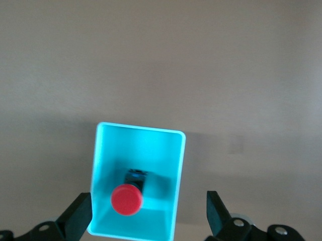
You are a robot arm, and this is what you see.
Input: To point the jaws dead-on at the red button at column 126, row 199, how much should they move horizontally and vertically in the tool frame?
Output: Left: 0.033 m and down: 0.035 m.
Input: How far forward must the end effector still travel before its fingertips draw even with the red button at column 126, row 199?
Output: 0.064 m.
